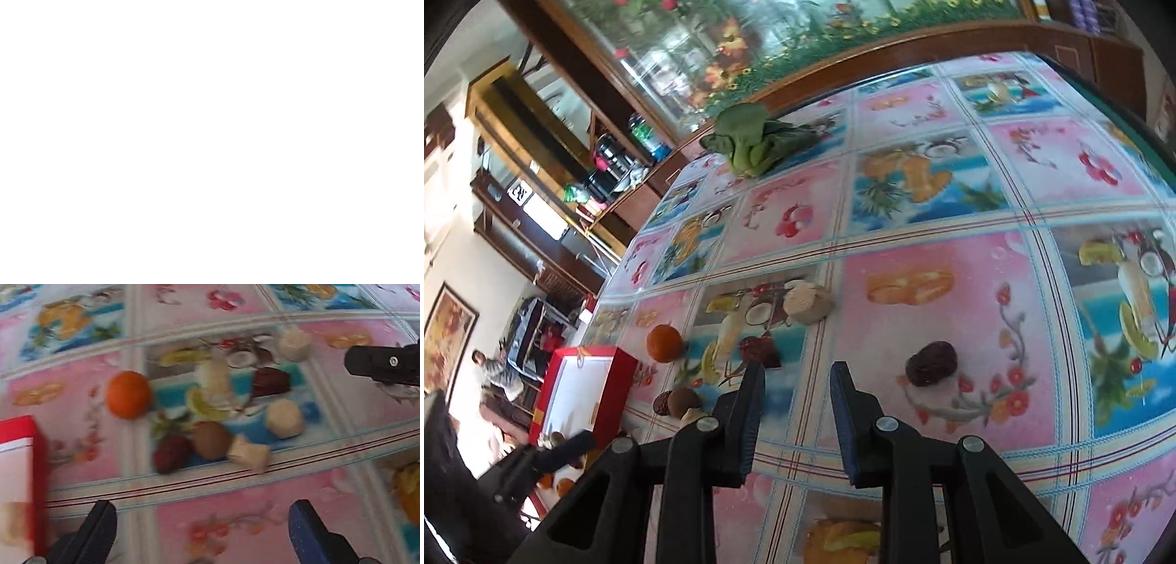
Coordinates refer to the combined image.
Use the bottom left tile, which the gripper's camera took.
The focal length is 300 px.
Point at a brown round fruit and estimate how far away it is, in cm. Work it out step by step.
Location: (212, 440)
Edges: (191, 432), (229, 449)
Apparent span = √((229 − 191)² + (449 − 432)²) = 42 px
Actual span ≈ 2.5 cm
Distance = focal length × actual span ÷ apparent span = 300 × 2.5 ÷ 42 = 17.9 cm
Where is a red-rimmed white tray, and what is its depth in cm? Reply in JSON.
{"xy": [37, 459], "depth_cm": 17.4}
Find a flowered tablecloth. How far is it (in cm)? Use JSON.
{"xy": [229, 547], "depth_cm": 15.5}
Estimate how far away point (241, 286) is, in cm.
31.0
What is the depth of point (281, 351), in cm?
23.3
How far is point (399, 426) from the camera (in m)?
0.19
